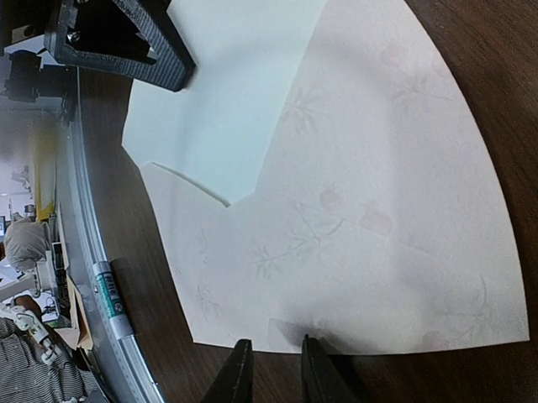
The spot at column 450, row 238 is 0.0 centimeters above the table.
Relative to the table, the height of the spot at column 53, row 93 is 4.0 centimeters.
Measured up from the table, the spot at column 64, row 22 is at 7.0 centimeters.
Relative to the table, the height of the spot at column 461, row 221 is 0.0 centimeters.
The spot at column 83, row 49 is 5.8 centimeters above the table.
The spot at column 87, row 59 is 5.5 centimeters above the table.
